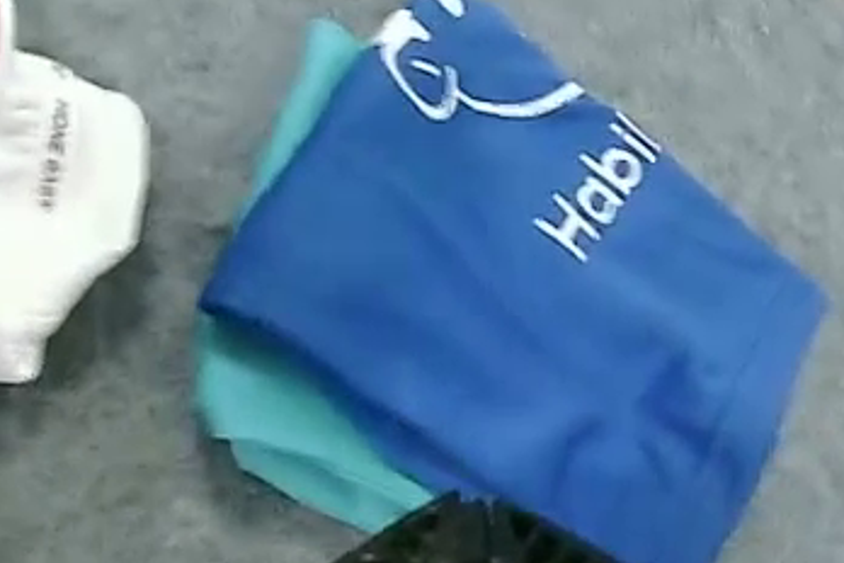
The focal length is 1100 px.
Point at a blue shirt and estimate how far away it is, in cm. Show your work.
Location: (508, 323)
Opposite edges: (312, 129), (758, 480)
Span in pixels = sqrt((758 - 312)^2 + (480 - 129)^2) = 568 px
Real span ≈ 17.5 cm
Distance = focal length * real span / span in pixels = 1100 * 17.5 / 568 = 33.9 cm
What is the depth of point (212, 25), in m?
0.335
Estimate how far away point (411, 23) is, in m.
0.343
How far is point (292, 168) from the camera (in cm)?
31.1
